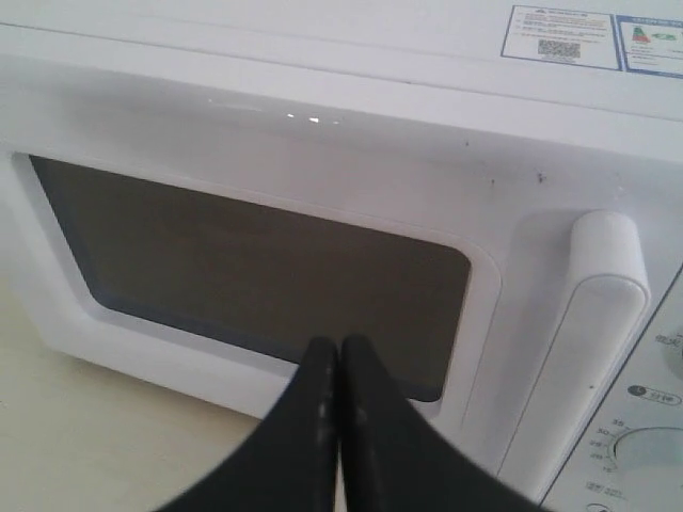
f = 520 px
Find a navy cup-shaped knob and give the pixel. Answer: No navy cup-shaped knob in view
If I'm looking through this camera, how far away is the round knob? Answer: 0.221 m
Estimate the camera's range to point x=502, y=113. Answer: 0.179 m
how far apart point x=552, y=237 and point x=356, y=385 Answer: 0.112 m
